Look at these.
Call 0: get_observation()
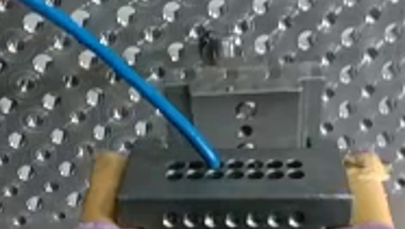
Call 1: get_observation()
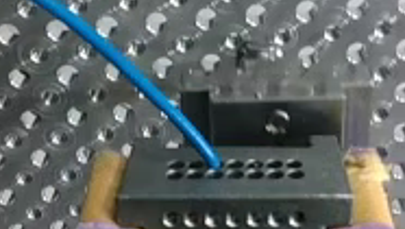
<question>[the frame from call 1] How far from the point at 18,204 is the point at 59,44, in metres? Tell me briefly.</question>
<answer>Approximately 0.089 m.</answer>
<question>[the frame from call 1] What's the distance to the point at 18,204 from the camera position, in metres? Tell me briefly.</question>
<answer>0.328 m.</answer>
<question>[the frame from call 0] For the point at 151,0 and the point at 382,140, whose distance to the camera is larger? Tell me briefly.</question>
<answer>My answer is the point at 382,140.</answer>
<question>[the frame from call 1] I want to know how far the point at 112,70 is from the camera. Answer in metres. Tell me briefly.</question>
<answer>0.294 m, roughly.</answer>
